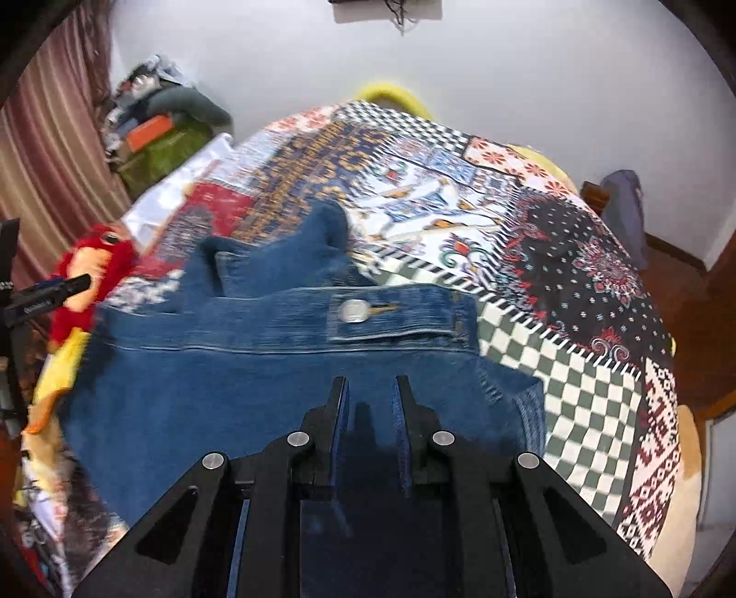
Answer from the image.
> The spot at pixel x=582, y=462 and the spot at pixel x=599, y=215: which one is nearer to the camera?
the spot at pixel x=582, y=462
> How far into the scene is the spot at pixel x=222, y=138, counting from the camera?
about 0.630 m
> Ranking the spot at pixel x=149, y=219 and the spot at pixel x=351, y=175 by distance from the camera, which comes out farther?
the spot at pixel x=149, y=219
> What distance separates the spot at pixel x=433, y=261 from the camera?
about 0.223 m
> For this image, determine the depth of the spot at pixel x=410, y=461.
about 0.069 m
> The spot at pixel x=222, y=138 is how far from the spot at pixel x=433, y=261?
about 0.784 m
> Let me check the distance from the spot at pixel x=410, y=461 to the spot at pixel x=149, y=219.
about 0.752 m
